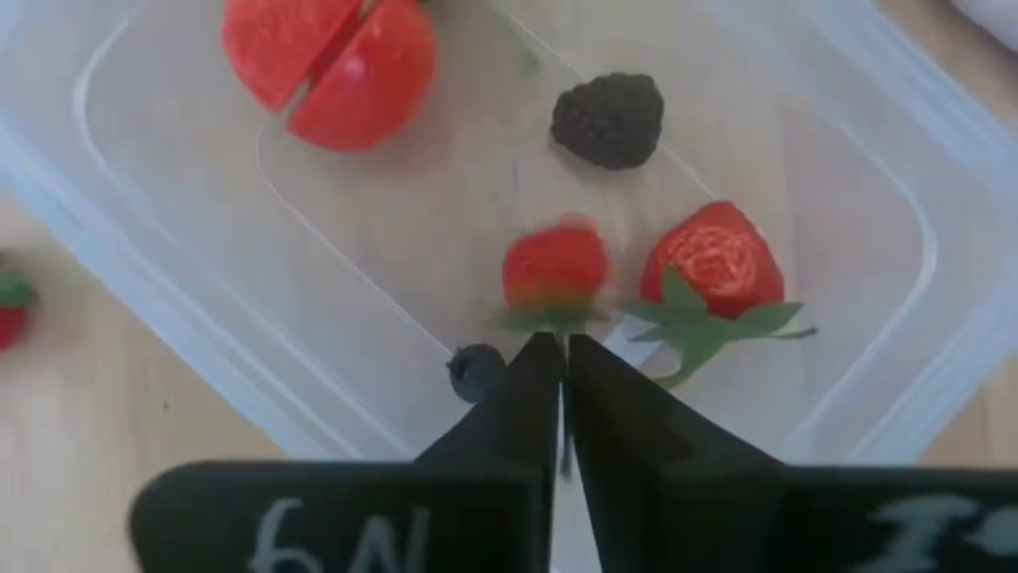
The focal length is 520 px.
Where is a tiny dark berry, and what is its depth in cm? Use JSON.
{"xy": [474, 371], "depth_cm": 12.9}
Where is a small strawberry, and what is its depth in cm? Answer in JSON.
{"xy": [554, 266], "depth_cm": 12.4}
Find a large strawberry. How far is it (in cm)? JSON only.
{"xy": [724, 261], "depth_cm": 10.8}
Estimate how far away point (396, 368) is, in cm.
14.2
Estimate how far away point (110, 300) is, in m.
0.142
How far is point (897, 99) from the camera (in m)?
0.142
